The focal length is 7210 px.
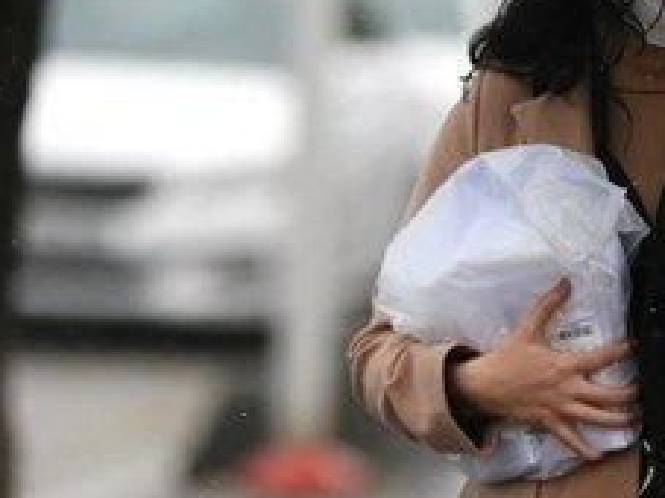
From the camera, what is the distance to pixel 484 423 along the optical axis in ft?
25.5

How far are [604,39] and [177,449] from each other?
61.4 ft

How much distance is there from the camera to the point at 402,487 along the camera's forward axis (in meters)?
25.1

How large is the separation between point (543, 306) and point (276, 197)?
74.9ft

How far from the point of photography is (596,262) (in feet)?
25.2

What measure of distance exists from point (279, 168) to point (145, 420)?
120 inches

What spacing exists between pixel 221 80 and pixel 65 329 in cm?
191

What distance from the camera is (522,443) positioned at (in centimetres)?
777

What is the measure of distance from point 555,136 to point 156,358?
22679 millimetres

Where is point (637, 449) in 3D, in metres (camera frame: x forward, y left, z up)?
(7.72, -0.33, -0.21)

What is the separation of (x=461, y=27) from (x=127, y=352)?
4.05 metres

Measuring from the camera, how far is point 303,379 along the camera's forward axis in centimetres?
2573

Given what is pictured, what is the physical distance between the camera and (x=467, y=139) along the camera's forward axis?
8.05 m

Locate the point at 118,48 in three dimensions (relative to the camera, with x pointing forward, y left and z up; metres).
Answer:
(32.41, 0.96, 0.90)

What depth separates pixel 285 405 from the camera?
26061mm

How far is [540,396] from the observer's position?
762 cm

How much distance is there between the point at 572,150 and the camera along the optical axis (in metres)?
7.83

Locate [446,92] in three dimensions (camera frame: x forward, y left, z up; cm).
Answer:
(3268, -52, 71)
